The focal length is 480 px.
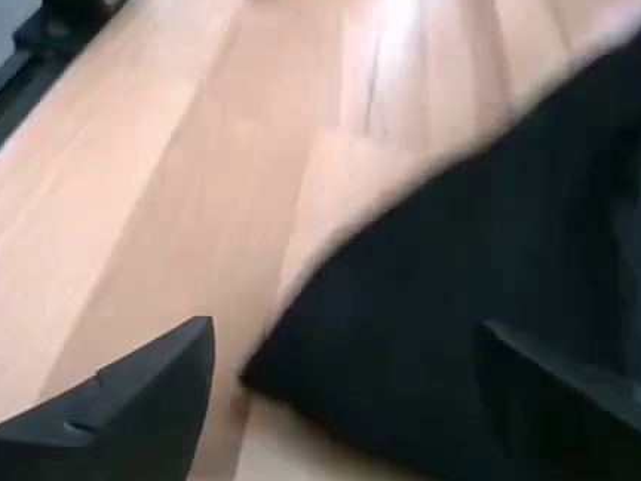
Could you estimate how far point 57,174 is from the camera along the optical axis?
141 millimetres

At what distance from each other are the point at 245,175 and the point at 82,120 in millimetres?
57

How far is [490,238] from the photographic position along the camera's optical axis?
0.170 meters

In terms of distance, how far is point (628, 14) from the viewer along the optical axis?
34.4cm

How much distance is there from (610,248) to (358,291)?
0.106 metres

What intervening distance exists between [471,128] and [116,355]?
0.168 m

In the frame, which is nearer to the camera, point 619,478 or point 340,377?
point 619,478

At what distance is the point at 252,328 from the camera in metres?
0.128

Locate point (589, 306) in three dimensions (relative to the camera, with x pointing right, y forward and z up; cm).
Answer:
(9.1, 16.3, -2.2)

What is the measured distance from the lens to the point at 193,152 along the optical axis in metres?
0.161

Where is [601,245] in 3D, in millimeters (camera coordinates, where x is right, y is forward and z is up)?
(106, 183, -2)

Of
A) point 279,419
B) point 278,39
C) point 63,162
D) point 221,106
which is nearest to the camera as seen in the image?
point 279,419

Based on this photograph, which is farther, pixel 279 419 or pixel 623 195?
pixel 623 195

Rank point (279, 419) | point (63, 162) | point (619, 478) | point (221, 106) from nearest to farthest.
point (619, 478)
point (279, 419)
point (63, 162)
point (221, 106)

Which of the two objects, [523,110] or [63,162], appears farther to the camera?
[523,110]

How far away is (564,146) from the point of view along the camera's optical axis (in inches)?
8.49

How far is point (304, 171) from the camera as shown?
16.9cm

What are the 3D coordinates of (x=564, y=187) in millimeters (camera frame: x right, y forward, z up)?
(99, 198, 21)

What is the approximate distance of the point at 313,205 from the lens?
0.160m

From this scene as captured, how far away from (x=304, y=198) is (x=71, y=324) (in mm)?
80

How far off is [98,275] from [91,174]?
3.7 centimetres

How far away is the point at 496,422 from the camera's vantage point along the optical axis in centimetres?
9.6
